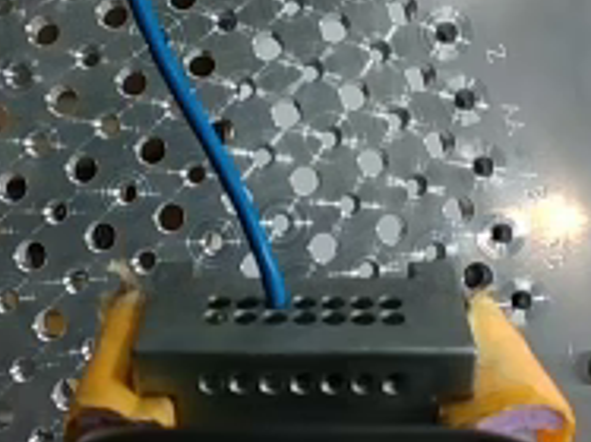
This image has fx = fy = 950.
Need depth of the surface at x=80, y=140 from the camera. Looks like 26.6 centimeters.
How far off is the surface at x=248, y=149 from whoever took this picture? Looks like 26.8 centimeters.
So how far is the surface at x=314, y=241 from the surface at x=248, y=149? I get 3.2 centimeters.
What depth would a depth sensor at the camera report for the surface at x=229, y=238? 26.9 centimeters from the camera.
So how far away from us is the surface at x=516, y=93 in this picture? The camera is 27.3 centimeters from the surface at x=516, y=93.
